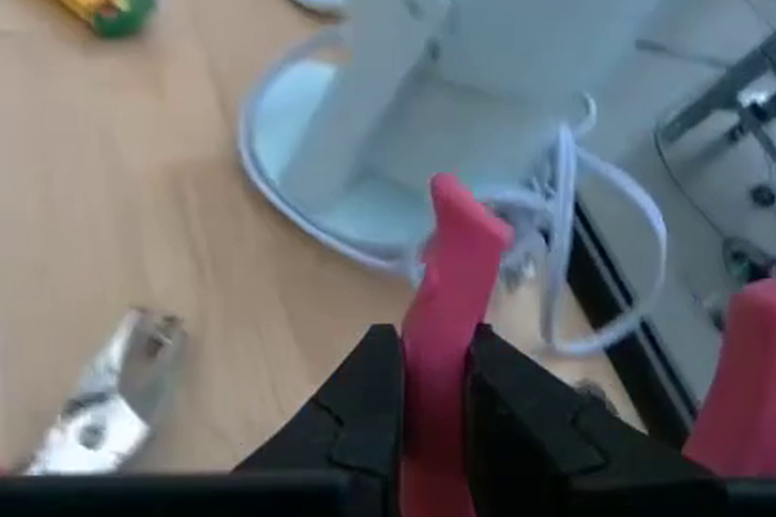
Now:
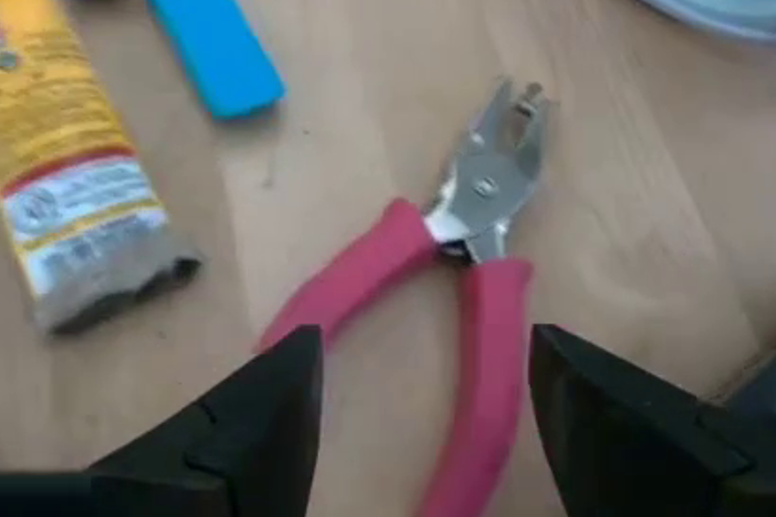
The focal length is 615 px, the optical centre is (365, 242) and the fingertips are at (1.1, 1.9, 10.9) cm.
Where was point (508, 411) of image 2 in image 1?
out of view
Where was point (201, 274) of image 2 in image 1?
out of view
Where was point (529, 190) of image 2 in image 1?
[140, 431]
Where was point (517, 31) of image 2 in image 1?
[170, 250]
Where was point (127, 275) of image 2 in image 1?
out of view
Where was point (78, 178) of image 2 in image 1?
out of view
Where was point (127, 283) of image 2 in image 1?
out of view
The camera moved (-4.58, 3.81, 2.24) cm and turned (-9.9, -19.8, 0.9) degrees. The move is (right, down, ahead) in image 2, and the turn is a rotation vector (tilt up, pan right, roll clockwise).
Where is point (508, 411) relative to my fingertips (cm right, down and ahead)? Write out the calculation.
Same point in image 1: out of view, so can't triangulate
Depth by eye ≈ 15.3 cm
Right of the camera = (x − centre x) × depth / focal length = (508 − 365) × 15.3 / 615 = 3.6 cm
Down from the camera = (y − centre y) × depth / focal length = (411 − 242) × 15.3 / 615 = 4.2 cm
Offset = (right, down, depth) − fingertips = (3.6, 4.2, 15.3) − (1.1, 1.9, 10.9) = (2.5, 2.3, 4.4) cm
Would the fingertips close on that exact spot? no
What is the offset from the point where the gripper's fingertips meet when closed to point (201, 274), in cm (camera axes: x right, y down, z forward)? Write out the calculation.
Same point in image 1: out of view, so can't triangulate
Depth by eye ≈ 16.3 cm
Right of the camera = (x − centre x) × depth / focal length = (201 − 365) × 16.3 / 615 = -4.3 cm
Down from the camera = (y − centre y) × depth / focal length = (274 − 242) × 16.3 / 615 = 0.8 cm
Offset = (right, down, depth) − fingertips = (-4.3, 0.8, 16.3) − (1.1, 1.9, 10.9) = (-5.4, -1.1, 5.4) cm
Would the fingertips close on that exact spot? no
